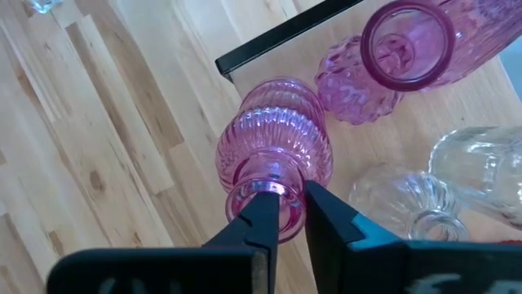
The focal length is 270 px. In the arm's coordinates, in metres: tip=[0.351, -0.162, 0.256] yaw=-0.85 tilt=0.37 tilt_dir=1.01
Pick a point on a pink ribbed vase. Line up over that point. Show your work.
Pink ribbed vase: at (276, 147)
Spot straight below the gripper: (291, 192)
Error right in the image ~ -0.007 m
Error up in the image ~ 0.018 m
Image right, in the arm's axes = (cos(yaw), sin(yaw)) = (cos(-0.85), sin(-0.85)) = (0.660, -0.751)
Image up, in the arm's axes = (-sin(yaw), cos(yaw)) = (0.751, 0.660)
Move = error right * image right + error up * image up = -0.007 * (0.660, -0.751) + 0.018 * (0.751, 0.660) = (0.009, 0.017) m
Target = tip + move = (0.351, -0.162) + (0.009, 0.017) = (0.360, -0.145) m
Length of the move = sqrt(0.009**2 + 0.017**2) = 0.019 m
Lined up already (within 0.02 m)? 0.019 < 0.02, so yes
